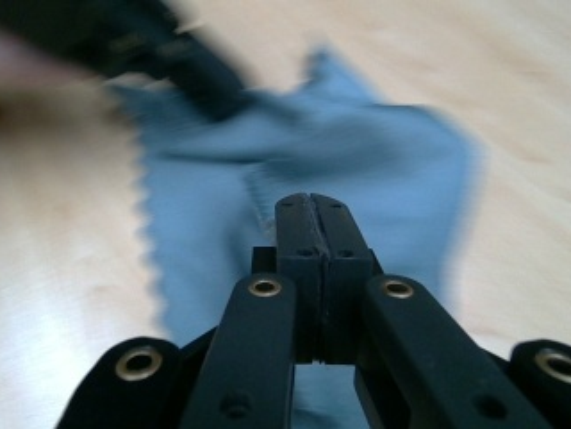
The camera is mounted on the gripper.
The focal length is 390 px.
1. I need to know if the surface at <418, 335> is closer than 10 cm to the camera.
Yes.
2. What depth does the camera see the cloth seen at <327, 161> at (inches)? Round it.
Its depth is about 7 in.
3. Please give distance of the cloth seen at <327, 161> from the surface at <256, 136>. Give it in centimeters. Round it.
I get 4 cm.
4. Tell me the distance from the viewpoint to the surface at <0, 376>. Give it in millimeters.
Roughly 137 mm from the viewpoint.
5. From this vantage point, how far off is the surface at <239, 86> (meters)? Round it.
Approximately 0.18 m.
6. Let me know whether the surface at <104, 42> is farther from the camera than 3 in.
Yes.
